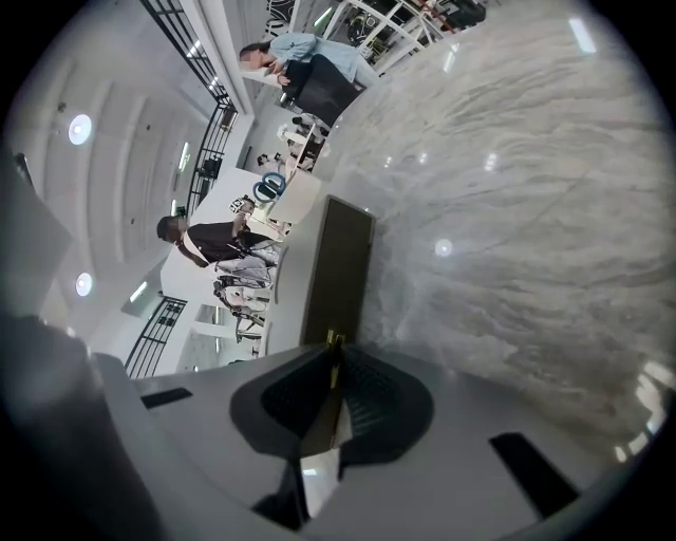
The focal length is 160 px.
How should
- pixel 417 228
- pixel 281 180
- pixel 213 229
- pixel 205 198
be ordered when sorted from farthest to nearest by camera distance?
pixel 205 198 → pixel 213 229 → pixel 281 180 → pixel 417 228

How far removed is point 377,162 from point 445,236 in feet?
0.41

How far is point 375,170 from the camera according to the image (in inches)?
6.12

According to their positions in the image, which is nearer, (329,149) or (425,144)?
(425,144)

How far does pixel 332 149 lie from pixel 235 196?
3842 mm

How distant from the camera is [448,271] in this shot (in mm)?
74

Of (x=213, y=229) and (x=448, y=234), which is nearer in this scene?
(x=448, y=234)

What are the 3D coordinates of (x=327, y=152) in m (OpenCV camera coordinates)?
(-0.030, -0.296, 0.361)

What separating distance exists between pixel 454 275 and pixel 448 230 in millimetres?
25

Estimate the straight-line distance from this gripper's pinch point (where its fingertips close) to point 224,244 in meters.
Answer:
1.01

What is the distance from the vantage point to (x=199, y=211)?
287.3 cm

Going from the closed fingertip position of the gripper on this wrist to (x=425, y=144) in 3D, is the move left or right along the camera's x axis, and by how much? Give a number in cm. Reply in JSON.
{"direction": "right", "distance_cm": 7.5}

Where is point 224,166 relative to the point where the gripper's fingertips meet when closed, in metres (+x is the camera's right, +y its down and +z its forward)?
(-3.284, -2.925, 3.411)

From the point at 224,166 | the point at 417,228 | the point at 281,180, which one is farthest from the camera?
the point at 224,166

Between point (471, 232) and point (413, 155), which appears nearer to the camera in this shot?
point (471, 232)

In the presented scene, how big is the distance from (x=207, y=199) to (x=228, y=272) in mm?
3480

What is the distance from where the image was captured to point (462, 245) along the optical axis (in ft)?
0.23

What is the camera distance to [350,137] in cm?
24.8

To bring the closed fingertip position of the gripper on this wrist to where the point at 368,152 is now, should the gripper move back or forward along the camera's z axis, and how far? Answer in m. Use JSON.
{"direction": "forward", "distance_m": 0.072}

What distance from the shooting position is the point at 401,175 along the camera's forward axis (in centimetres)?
11.8

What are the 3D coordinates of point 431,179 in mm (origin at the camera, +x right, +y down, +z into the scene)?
(63, -60, 92)

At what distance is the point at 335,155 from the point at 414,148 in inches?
9.54

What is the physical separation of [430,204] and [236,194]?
4146 millimetres

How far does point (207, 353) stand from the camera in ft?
15.14

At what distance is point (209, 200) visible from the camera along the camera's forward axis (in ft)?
9.46

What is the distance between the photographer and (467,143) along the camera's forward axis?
67 mm

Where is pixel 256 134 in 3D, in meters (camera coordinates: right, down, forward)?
(-2.634, -4.176, 3.827)
